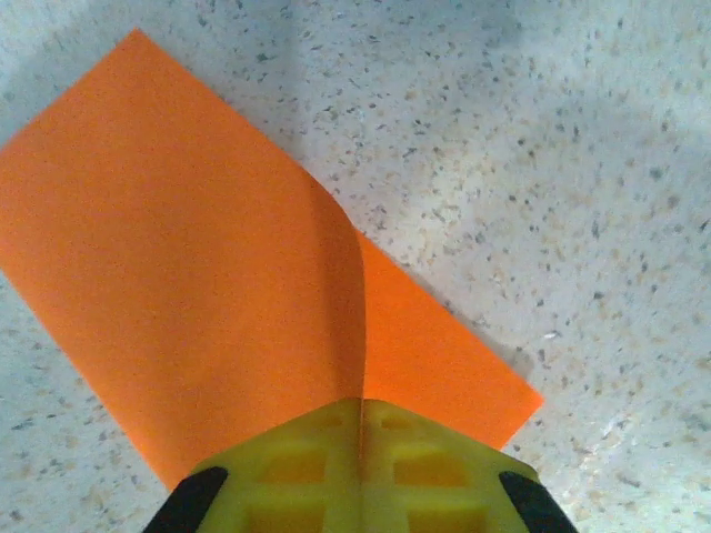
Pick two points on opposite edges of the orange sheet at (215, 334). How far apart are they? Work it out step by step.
Actual size ≈ 9.7 cm
Endpoints: (125, 428), (338, 207)
Size in pixels = √((338 - 125)² + (428 - 207)²) = 307 px
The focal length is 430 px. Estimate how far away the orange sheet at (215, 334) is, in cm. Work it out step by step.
Depth = focal length · actual size / size in pixels = 430 · 9.7 / 307 = 13.6 cm
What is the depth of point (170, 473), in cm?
12.9
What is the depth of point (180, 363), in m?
0.135
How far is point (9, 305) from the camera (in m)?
0.147
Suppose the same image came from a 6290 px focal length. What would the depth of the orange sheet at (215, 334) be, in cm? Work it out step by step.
Depth = focal length · actual size / size in pixels = 6290 · 9.7 / 307 = 198.7 cm
